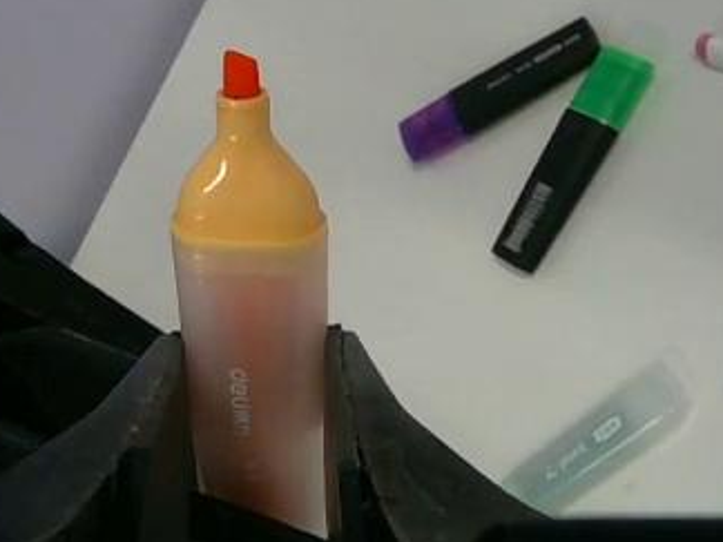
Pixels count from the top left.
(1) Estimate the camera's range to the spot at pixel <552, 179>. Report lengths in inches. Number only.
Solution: 15.4
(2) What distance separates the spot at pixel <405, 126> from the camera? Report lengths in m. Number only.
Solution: 0.448
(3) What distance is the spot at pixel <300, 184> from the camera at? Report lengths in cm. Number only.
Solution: 12.7
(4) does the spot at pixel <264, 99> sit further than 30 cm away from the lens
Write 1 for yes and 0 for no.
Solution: 0
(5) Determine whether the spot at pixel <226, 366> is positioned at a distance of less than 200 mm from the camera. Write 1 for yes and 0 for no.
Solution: 1
